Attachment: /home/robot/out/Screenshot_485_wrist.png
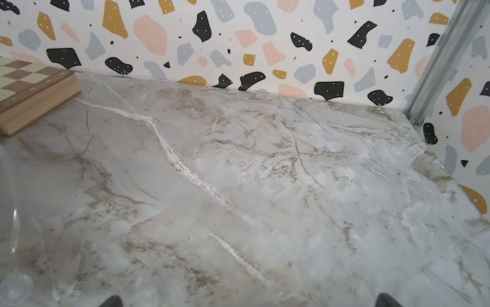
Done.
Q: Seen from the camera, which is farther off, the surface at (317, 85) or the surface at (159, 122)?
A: The surface at (317, 85) is the farther one.
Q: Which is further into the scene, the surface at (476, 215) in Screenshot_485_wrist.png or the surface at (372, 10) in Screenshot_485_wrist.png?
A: The surface at (372, 10) in Screenshot_485_wrist.png is farther.
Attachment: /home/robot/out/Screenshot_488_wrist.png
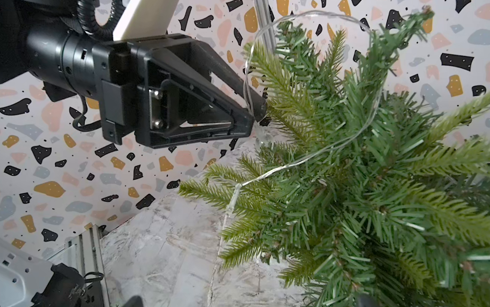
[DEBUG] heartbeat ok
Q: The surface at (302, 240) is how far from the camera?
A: I'd estimate 192 millimeters.
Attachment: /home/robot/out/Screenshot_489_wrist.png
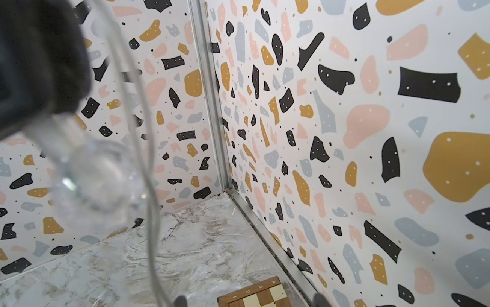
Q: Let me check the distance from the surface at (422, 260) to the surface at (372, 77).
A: Around 192 millimeters, point to point.
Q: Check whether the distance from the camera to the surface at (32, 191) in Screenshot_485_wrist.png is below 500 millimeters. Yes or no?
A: yes
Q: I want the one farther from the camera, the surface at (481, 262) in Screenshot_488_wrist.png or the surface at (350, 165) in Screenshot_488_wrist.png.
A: The surface at (350, 165) in Screenshot_488_wrist.png, I'd say.
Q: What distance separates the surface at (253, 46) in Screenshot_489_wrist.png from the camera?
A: Looks like 467 millimeters.
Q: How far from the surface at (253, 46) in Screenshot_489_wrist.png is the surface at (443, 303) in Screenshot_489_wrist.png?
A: Looks like 436 millimeters.
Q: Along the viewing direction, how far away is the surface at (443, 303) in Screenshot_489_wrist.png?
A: The surface at (443, 303) in Screenshot_489_wrist.png sits about 257 millimeters away.
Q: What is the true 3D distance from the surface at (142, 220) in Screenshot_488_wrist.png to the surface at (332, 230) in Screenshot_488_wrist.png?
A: My estimate is 636 millimeters.
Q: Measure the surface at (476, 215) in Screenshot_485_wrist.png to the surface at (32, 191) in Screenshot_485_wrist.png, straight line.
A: Approximately 466 millimeters.
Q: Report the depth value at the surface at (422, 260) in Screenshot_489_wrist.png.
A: Looks like 267 millimeters.
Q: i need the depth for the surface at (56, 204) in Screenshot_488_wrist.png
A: The camera is 682 millimeters from the surface at (56, 204) in Screenshot_488_wrist.png.
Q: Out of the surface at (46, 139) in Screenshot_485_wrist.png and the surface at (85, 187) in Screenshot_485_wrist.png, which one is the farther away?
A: I think the surface at (46, 139) in Screenshot_485_wrist.png.
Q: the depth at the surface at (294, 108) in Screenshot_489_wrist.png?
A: Looks like 405 millimeters.
